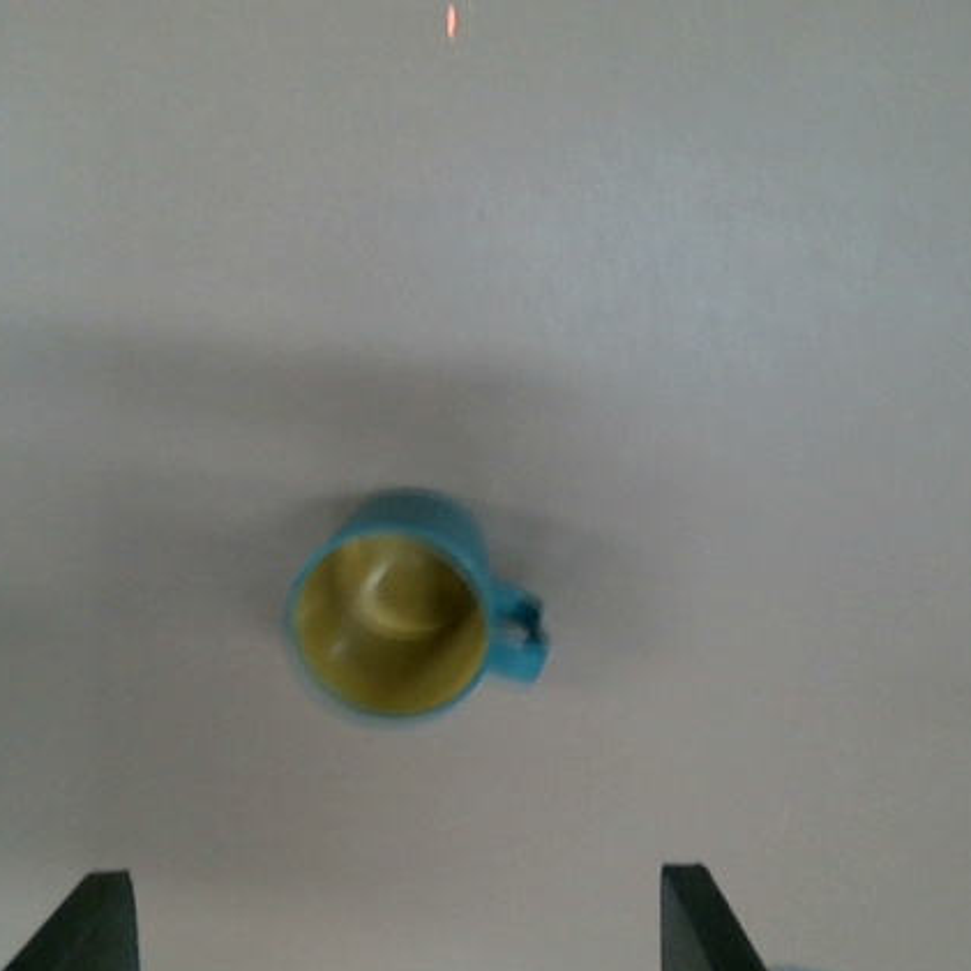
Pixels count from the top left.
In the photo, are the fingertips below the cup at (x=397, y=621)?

Yes.

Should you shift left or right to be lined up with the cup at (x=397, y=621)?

Left.

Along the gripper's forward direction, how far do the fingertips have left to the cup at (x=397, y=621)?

~0.28 metres.

